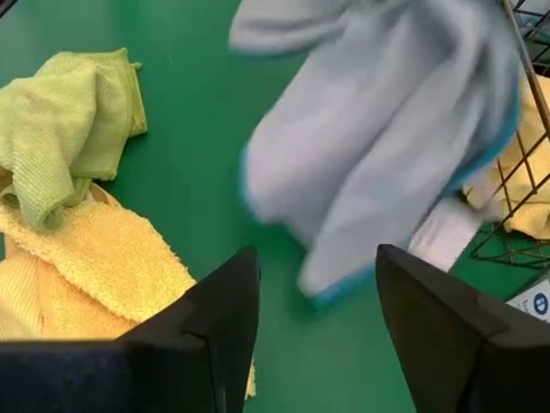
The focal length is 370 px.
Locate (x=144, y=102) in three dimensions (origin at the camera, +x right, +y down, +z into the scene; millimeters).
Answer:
(-122, -97, 348)

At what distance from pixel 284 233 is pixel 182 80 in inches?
7.57

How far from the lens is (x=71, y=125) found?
244mm

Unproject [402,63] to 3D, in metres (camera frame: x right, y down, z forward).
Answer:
(0.075, -0.083, 0.214)

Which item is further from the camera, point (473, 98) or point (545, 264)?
point (545, 264)

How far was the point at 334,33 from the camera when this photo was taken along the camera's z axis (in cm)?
23.5

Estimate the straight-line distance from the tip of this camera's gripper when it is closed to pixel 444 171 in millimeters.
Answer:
143

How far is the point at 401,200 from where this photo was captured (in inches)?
8.72

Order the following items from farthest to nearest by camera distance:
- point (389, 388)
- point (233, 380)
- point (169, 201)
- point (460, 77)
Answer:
point (169, 201)
point (389, 388)
point (460, 77)
point (233, 380)

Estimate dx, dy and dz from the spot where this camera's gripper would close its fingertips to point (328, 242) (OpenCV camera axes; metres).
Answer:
(0.021, 0.004, 0.125)

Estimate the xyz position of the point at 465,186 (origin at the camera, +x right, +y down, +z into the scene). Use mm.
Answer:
(168, -18, 321)

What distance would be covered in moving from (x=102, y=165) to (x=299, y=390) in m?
0.220

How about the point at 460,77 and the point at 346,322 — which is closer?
the point at 460,77

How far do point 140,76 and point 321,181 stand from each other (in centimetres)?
23.6

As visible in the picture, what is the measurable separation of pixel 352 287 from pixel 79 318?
0.600 feet

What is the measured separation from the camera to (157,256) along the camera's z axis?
0.256 m

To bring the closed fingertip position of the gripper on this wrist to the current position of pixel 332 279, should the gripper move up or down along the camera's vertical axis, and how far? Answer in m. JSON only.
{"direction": "down", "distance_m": 0.028}

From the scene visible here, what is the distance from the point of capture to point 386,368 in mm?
251

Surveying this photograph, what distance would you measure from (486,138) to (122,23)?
39.0 centimetres

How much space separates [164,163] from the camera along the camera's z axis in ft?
1.034

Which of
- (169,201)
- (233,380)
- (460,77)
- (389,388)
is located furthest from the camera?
(169,201)

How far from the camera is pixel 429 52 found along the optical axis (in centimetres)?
21.1

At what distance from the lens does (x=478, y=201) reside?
0.313m

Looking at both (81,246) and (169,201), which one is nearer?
(81,246)

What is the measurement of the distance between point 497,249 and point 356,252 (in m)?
0.154

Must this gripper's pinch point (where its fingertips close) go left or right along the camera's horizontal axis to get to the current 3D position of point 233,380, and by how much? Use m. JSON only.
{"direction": "left", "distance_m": 0.021}

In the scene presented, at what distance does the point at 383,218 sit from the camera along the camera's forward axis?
0.743 feet
